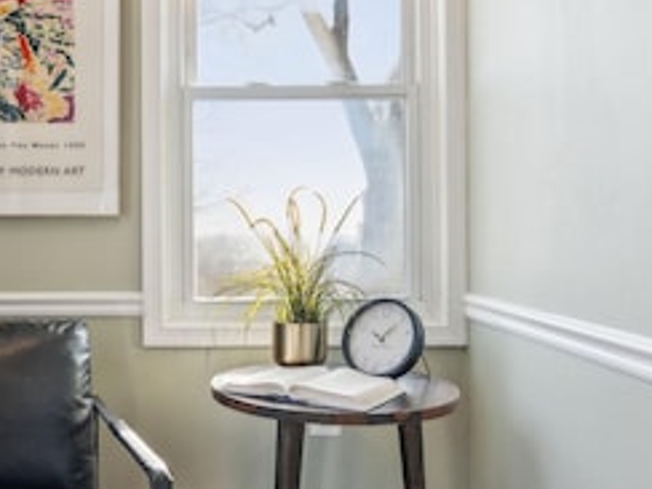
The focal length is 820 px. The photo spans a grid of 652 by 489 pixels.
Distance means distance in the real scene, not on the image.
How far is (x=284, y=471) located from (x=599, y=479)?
0.67 metres

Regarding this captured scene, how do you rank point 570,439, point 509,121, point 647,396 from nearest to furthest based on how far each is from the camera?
point 647,396, point 570,439, point 509,121

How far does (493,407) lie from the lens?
2.46 metres

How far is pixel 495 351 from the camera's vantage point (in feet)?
7.99

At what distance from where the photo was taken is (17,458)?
1.93m

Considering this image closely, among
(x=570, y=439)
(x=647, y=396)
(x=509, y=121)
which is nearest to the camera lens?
(x=647, y=396)

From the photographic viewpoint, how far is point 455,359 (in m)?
2.65

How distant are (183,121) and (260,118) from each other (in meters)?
0.24

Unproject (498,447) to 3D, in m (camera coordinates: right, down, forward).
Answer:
(0.46, 0.56, 2.42)

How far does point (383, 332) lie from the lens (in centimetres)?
228

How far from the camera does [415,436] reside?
2153 millimetres

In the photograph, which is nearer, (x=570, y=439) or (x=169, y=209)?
(x=570, y=439)

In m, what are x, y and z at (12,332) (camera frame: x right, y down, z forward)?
(-0.82, 0.23, 2.04)

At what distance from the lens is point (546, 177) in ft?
6.74

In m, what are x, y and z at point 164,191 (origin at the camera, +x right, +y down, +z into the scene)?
(-0.51, -0.17, 2.50)

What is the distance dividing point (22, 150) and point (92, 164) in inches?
8.6

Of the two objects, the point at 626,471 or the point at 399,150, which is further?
the point at 399,150

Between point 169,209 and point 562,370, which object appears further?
point 169,209

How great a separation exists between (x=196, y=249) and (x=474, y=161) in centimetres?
88

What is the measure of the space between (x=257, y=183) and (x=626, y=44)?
1.21m

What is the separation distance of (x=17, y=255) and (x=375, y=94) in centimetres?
122

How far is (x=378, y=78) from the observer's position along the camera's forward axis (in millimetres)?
2667

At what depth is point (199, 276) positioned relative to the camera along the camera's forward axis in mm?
2569
